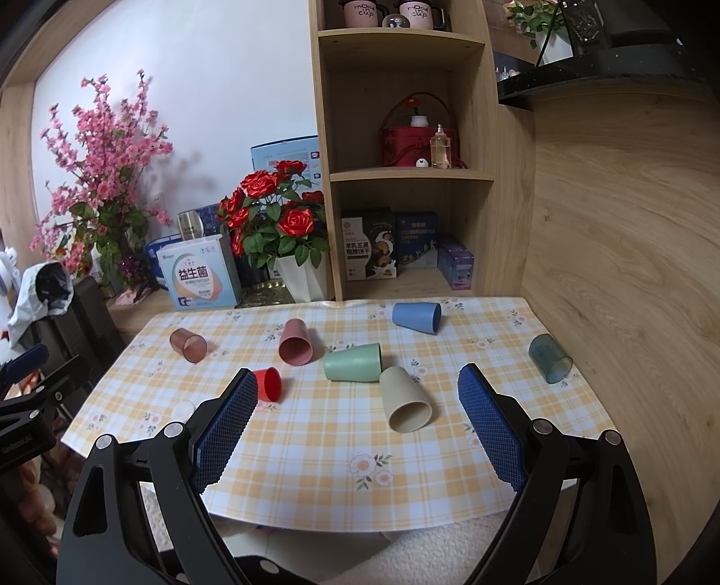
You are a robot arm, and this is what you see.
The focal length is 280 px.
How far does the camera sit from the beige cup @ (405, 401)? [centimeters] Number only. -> 38.3
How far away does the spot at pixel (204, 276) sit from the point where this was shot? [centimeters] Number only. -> 82.0
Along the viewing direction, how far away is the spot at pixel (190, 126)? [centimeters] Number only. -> 81.5
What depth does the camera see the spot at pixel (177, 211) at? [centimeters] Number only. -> 98.6
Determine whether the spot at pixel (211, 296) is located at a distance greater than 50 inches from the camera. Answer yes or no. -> No
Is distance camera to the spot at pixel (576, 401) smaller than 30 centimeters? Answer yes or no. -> No
